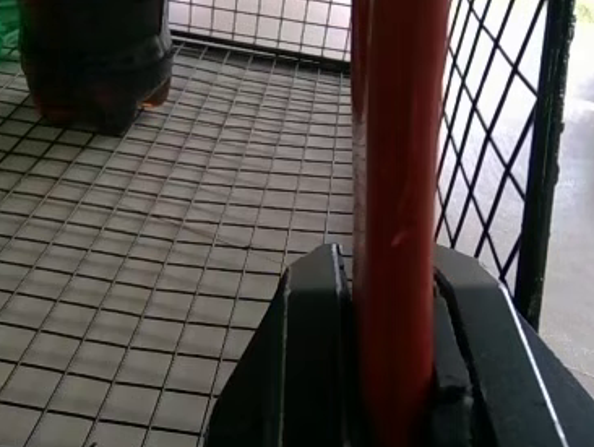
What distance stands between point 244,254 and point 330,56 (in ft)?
0.623

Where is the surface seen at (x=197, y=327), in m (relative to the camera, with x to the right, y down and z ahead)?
(-0.029, 0.030, 0.189)

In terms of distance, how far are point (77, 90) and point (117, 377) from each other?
123 mm

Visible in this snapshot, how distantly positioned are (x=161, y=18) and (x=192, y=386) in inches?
5.91

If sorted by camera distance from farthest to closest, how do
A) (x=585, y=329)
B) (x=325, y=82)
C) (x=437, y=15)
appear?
(x=325, y=82) → (x=585, y=329) → (x=437, y=15)

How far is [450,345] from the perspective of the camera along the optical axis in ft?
0.217

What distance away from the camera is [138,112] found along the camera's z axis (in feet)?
0.961

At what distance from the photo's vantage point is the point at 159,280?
0.669 feet

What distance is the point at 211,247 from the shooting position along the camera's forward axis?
0.726ft

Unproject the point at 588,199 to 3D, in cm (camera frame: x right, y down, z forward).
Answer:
(13.8, -1.2, 29.8)

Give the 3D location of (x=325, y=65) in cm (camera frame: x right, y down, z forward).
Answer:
(1.7, -9.2, 36.8)

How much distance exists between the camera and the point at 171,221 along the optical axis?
9.07 inches

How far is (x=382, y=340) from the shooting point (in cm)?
6.1

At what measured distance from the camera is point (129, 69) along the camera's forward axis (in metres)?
0.248

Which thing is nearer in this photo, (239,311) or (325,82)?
(239,311)

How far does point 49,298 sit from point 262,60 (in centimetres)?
21.5

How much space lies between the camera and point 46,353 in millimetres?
173

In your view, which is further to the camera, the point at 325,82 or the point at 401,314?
the point at 325,82

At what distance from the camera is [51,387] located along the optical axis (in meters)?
0.164

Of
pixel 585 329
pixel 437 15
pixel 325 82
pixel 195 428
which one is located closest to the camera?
pixel 437 15

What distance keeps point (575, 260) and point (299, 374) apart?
0.714 feet

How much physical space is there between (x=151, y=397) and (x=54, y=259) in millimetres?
64
